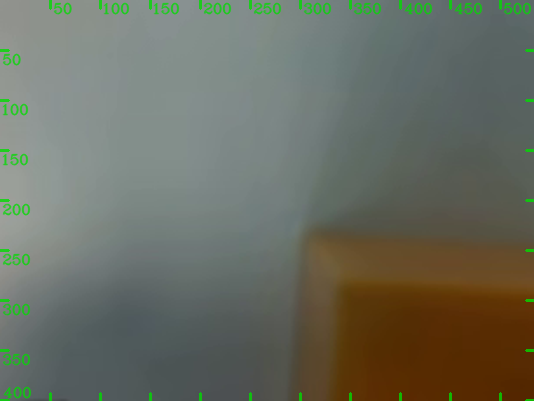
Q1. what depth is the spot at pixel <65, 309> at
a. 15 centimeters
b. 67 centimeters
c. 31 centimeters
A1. a

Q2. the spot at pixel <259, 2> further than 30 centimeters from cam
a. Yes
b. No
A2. b

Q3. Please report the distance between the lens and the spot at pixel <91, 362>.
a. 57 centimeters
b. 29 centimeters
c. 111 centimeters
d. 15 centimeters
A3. d

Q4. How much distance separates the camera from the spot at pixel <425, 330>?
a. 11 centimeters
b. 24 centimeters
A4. a

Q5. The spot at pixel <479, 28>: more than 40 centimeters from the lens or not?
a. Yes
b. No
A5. b

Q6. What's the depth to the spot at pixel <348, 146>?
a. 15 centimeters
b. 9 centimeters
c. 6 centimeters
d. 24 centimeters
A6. a

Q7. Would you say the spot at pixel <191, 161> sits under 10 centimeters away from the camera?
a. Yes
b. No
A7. b

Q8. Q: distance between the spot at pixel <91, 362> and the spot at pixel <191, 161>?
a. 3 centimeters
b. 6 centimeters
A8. a

